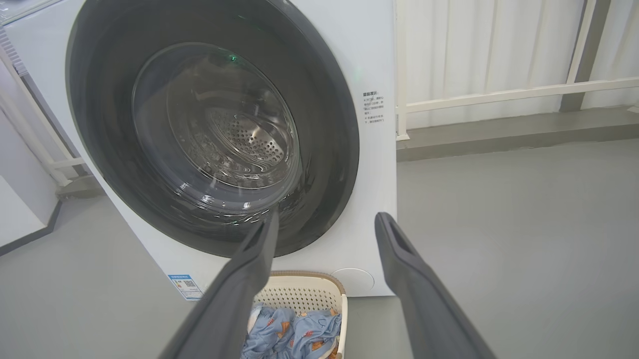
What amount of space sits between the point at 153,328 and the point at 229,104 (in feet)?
2.14

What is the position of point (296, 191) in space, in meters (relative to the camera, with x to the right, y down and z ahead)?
(-0.039, -0.013, 0.438)

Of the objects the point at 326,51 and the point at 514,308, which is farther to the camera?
the point at 514,308

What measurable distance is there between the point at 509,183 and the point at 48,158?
273.1 centimetres

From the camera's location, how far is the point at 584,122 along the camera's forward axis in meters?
1.09

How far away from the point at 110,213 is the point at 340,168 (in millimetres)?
1543

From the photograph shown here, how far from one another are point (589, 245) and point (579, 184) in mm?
338

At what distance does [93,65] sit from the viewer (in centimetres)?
34.4

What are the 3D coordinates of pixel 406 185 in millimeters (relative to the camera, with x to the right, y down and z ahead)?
(372, -55, 1041)

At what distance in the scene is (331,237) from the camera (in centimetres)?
50.6

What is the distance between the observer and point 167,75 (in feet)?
1.25

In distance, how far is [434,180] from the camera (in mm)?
1035

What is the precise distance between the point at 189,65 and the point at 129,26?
0.08 m

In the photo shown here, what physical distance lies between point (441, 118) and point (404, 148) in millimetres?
368

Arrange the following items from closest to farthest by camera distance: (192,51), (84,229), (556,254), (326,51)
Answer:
(326,51), (192,51), (556,254), (84,229)

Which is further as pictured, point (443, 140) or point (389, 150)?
point (443, 140)

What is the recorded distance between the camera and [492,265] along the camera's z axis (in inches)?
25.38

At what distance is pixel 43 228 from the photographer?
1.31m

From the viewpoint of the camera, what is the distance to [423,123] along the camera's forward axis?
4.518ft

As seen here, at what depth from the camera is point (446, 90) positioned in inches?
46.46

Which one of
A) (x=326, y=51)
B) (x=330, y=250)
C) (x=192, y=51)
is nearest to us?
(x=326, y=51)

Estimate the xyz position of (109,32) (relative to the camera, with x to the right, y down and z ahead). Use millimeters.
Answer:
(-281, -224, 314)

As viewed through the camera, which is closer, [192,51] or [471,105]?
[192,51]
